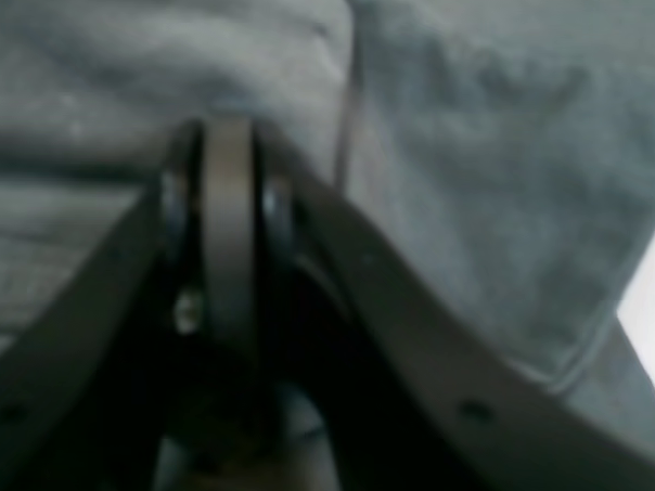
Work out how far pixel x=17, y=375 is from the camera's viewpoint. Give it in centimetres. Roughly 5.9 centimetres from the viewpoint.
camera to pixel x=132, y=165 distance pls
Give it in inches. It's roughly 4.7 inches from the lens.
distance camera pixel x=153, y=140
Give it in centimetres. 12.1 centimetres, roughly.
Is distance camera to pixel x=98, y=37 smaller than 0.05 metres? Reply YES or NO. NO.
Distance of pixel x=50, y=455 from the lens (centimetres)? That's 5.3 centimetres.
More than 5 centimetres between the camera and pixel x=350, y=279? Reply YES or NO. YES.
